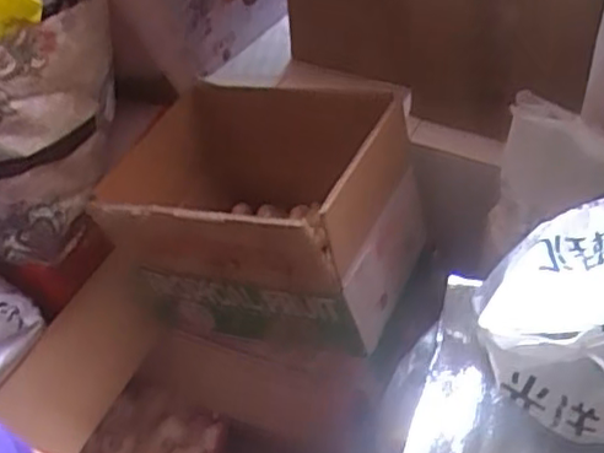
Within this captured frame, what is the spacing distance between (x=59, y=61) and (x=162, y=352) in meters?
0.428

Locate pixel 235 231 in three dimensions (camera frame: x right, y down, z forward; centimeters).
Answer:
(-7.7, 0.6, 92.2)

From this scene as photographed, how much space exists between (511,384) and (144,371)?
0.592 m

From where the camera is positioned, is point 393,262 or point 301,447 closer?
point 393,262

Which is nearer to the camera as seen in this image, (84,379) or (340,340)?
(340,340)

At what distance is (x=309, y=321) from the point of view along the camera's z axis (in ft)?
3.294

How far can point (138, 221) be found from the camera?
100.5cm

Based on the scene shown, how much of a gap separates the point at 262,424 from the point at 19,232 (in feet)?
1.412

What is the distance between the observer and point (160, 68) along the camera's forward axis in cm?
130.9

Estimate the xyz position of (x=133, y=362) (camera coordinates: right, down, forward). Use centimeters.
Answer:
(-24.7, 20.1, 117.8)

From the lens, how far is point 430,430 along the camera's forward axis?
2.727 ft

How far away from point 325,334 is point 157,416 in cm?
34.0

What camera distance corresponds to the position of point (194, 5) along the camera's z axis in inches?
47.26

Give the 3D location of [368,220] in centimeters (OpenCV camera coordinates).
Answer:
(8.4, -0.8, 96.6)

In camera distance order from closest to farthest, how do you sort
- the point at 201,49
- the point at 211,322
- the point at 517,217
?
the point at 517,217
the point at 211,322
the point at 201,49

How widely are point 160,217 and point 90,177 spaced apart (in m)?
0.225

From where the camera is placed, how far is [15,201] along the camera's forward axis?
1.062 m

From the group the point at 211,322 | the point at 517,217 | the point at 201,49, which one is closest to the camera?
the point at 517,217

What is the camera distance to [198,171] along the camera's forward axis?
117.5cm

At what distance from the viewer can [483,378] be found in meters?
0.931

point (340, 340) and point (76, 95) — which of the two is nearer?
point (340, 340)

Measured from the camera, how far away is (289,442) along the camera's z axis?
1.144m

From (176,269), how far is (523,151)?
0.491 m
